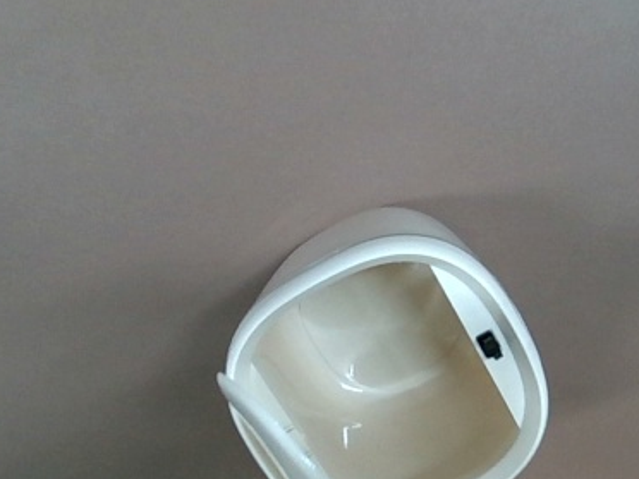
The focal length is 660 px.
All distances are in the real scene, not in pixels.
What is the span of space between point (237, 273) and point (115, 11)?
0.159 m

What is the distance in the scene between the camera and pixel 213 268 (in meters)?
0.409

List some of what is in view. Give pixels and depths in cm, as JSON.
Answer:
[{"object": "trash can", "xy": [394, 388], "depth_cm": 39.9}]

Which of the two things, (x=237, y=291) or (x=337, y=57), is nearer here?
(x=337, y=57)

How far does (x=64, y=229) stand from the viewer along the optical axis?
41.1 cm

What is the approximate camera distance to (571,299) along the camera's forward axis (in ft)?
1.303

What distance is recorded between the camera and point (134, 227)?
40.8 cm

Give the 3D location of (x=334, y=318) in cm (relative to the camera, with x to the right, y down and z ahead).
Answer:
(0.9, 4.8, 39.8)

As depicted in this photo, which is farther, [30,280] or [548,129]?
[30,280]

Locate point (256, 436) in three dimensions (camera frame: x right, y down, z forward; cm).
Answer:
(-2.8, 8.8, 29.1)

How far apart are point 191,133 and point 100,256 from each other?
9.4cm

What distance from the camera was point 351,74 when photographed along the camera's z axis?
0.381 m

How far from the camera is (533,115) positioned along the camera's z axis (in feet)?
1.239

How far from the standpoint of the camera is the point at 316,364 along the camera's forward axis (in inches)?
15.69

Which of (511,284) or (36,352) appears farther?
(36,352)

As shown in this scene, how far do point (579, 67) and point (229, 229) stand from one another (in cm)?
22.2

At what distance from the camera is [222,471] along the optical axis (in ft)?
1.437

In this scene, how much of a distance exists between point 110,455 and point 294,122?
0.250m
